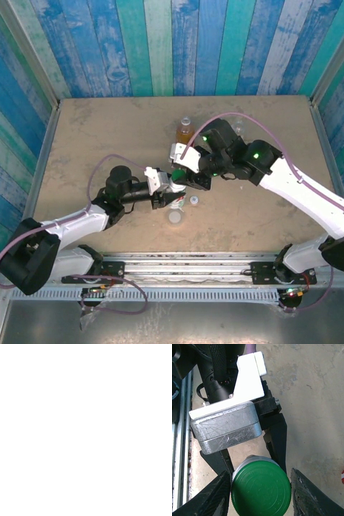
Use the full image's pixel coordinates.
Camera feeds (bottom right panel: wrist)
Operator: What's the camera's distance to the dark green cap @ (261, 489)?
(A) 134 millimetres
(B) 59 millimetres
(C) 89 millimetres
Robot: C
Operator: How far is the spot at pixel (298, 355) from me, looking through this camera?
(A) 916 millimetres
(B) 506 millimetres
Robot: B
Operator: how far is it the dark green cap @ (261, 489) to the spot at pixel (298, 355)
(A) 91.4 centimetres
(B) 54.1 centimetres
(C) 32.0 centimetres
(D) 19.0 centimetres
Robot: B
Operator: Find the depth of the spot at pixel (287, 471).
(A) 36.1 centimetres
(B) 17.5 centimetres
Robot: A
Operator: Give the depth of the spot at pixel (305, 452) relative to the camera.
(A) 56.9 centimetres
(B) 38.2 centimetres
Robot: B
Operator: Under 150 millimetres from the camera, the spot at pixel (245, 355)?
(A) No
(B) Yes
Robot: B
